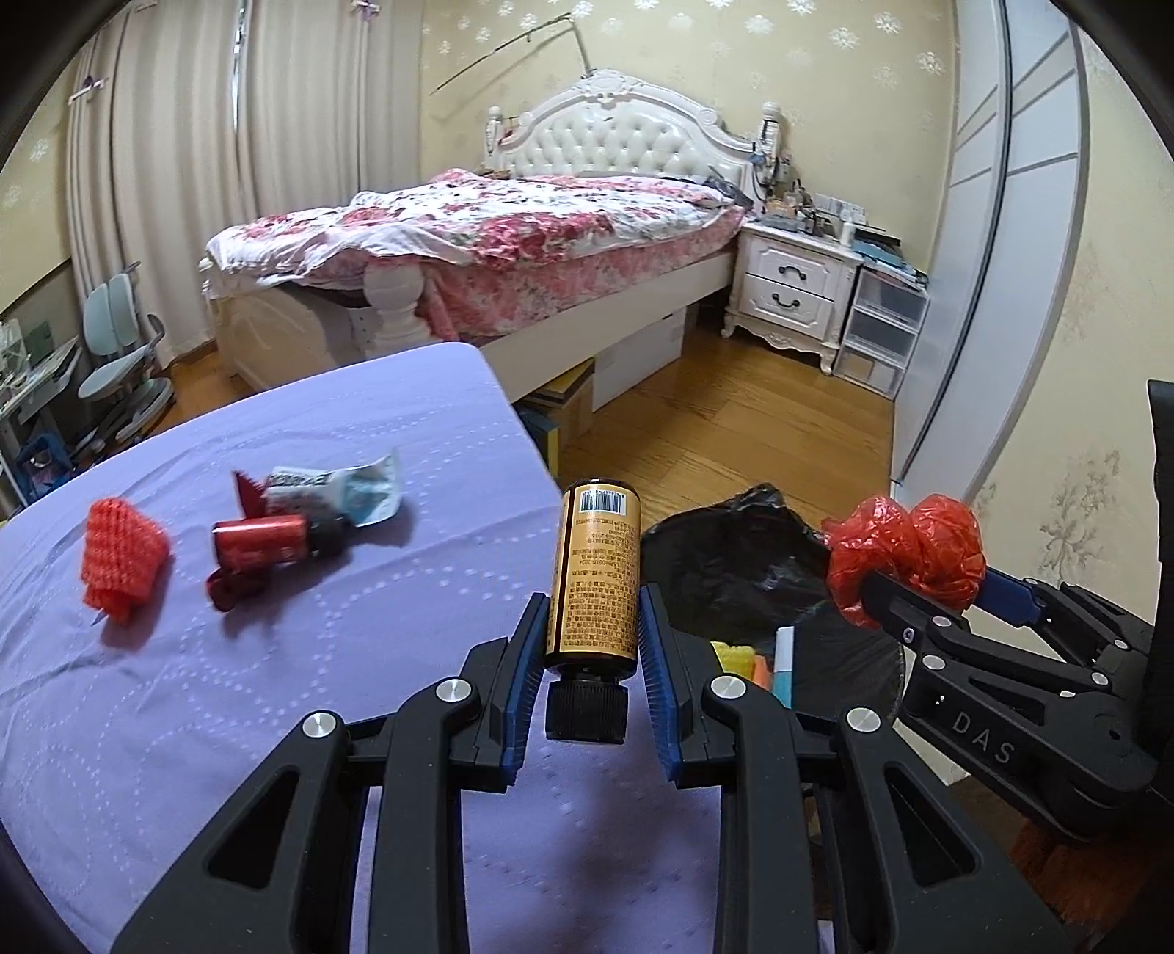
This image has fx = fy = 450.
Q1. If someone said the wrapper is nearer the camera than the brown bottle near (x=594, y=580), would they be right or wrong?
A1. wrong

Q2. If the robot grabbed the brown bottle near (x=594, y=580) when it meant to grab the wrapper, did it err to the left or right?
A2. right

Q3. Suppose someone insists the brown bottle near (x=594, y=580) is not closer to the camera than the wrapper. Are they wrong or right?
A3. wrong

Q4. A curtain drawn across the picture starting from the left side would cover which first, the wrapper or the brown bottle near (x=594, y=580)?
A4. the wrapper

